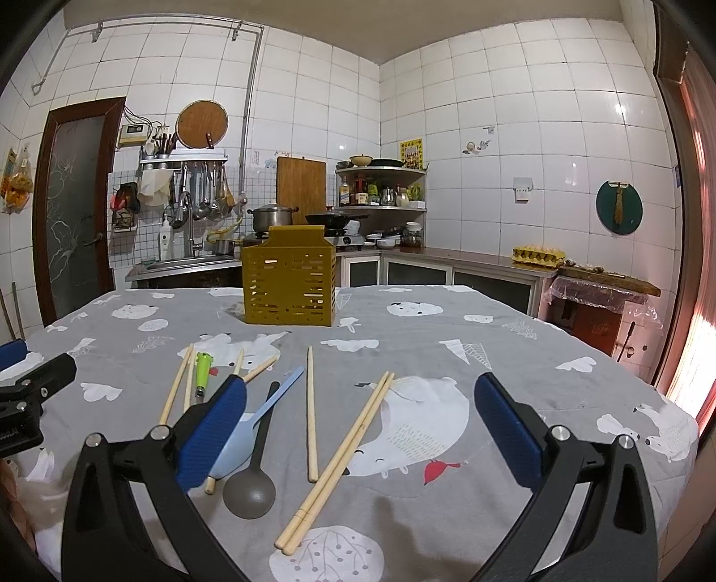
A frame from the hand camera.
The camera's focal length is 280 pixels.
Seen from the camera, the surface at (441, 251) lies at a depth of 182.3 cm.
Seen from the camera, the surface at (556, 143) lies at a depth of 125.1 cm.
Seen from the camera, the surface at (375, 364) lies at a depth of 32.6 cm.
Seen from the camera, the surface at (537, 270) lies at a depth of 112.4 cm.
Seen from the camera, the surface at (406, 435) lies at a depth of 20.2 cm.
Seen from the camera, the surface at (519, 500) lies at a depth of 12.1 cm.
The estimated depth of the surface at (352, 244) from the camera is 176.0 cm.
A string stretched from the surface at (537, 270) to the surface at (406, 435) would measure 125.4 cm.
